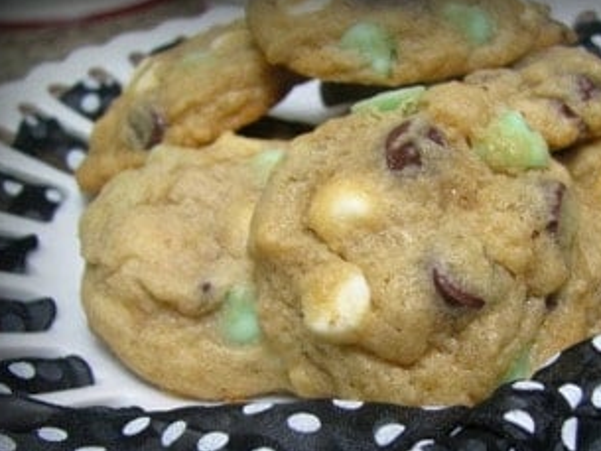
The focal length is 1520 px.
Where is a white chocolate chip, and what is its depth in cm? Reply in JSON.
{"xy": [335, 302], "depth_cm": 26.4}
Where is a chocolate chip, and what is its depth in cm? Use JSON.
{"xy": [408, 146], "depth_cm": 27.1}
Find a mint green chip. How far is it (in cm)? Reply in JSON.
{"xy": [511, 144], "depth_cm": 27.8}
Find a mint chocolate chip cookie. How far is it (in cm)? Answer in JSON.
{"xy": [408, 253], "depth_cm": 26.5}
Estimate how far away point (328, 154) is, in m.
0.28
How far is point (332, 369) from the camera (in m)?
0.27
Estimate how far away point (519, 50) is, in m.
0.31
